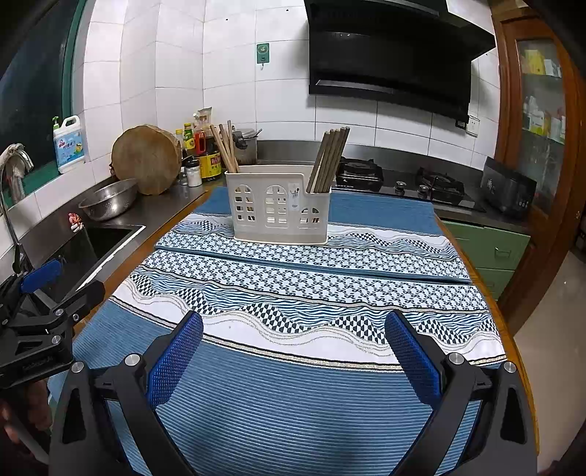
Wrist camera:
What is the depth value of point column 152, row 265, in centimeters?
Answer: Depth: 39.5 cm.
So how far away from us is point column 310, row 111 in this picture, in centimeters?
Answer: Maybe 103.6 cm.
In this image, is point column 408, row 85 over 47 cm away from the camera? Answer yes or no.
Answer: Yes.
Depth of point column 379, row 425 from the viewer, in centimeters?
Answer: It's about 16.9 cm away.
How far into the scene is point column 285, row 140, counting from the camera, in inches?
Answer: Somewhere near 44.5 in.
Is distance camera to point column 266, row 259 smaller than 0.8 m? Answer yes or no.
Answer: Yes.
